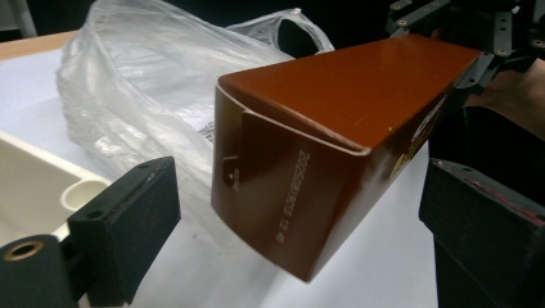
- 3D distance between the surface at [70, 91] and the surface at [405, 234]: 11 in
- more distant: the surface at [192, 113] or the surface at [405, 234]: The surface at [192, 113]
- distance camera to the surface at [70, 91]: 7 in
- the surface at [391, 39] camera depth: 7 in
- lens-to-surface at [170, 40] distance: 12 in
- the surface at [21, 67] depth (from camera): 13 in
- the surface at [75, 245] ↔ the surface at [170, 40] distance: 12 in
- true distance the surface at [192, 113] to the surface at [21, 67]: 8 in
